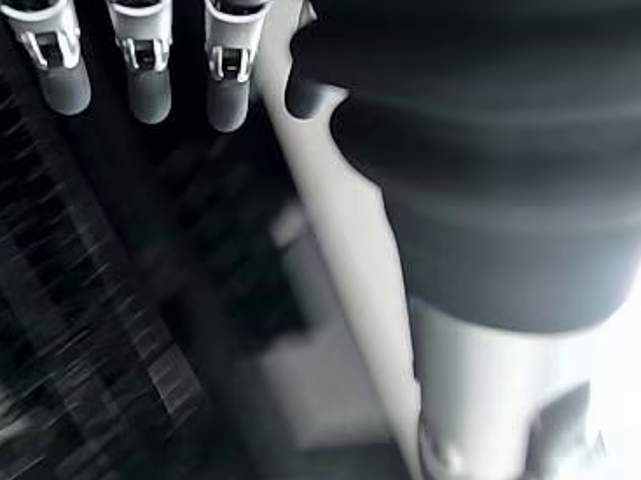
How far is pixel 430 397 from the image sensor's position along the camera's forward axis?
4.71 inches

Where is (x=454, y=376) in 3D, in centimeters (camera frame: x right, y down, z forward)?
(2.4, 2.5, 10.7)

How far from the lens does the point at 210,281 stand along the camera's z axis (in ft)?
1.25

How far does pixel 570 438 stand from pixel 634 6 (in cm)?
11.0

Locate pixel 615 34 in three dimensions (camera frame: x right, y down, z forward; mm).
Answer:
(26, -19, 52)

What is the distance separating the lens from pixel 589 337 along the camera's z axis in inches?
3.63

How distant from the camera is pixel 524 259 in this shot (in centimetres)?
7.0

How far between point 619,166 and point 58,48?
0.13m

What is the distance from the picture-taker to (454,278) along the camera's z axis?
7.9 cm

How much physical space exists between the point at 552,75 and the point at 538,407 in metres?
0.09

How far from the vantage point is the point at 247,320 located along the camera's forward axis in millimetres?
387

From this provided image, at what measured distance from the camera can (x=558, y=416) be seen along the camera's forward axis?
12.5 centimetres

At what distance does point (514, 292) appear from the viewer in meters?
0.08

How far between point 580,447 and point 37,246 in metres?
0.37

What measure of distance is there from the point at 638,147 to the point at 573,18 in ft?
0.05

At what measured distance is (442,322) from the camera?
9.3 cm

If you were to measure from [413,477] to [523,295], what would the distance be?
0.36 metres

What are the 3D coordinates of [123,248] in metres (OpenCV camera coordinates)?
(-0.147, 0.007, 0.384)
